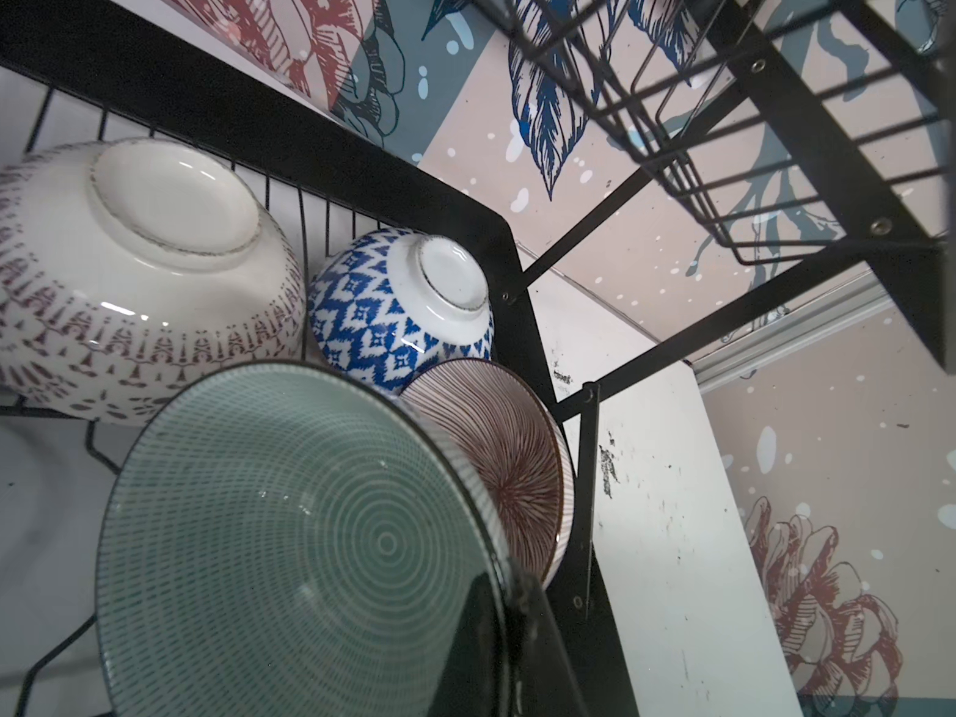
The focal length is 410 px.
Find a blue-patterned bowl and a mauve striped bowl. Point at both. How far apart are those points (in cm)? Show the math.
Blue-patterned bowl: pixel (400, 314), depth ≈ 20.8 cm
Mauve striped bowl: pixel (469, 395), depth ≈ 21.2 cm
Gap in the image plane ≈ 5.2 cm
Depth gap = 21.2 − 20.8 = 0.4 cm
Total distance = √(gap in the image plane² + depth gap²) = √(5.2² + 0.4²) = 5.2 cm
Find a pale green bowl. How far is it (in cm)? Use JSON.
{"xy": [302, 535], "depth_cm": 13.3}
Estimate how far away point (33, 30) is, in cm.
17.5
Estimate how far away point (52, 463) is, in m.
0.15
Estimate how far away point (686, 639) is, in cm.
36.3
